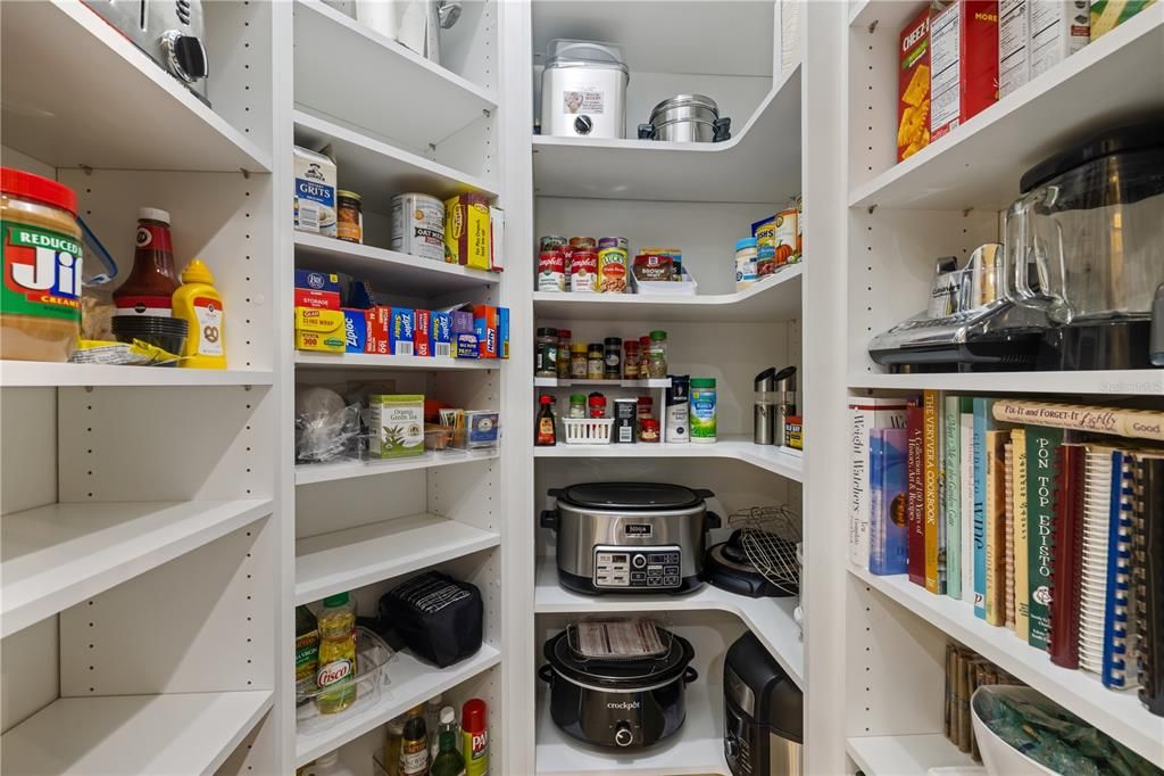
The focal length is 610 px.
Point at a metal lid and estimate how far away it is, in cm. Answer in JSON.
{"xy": [631, 496], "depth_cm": 158.1}
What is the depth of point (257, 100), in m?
1.080
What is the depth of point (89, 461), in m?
1.040
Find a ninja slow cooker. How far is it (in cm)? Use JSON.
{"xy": [630, 536], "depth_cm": 148.8}
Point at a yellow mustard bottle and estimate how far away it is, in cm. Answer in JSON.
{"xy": [200, 319], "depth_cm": 101.1}
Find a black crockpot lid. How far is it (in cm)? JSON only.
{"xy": [620, 668], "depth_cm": 151.5}
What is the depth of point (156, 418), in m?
1.052
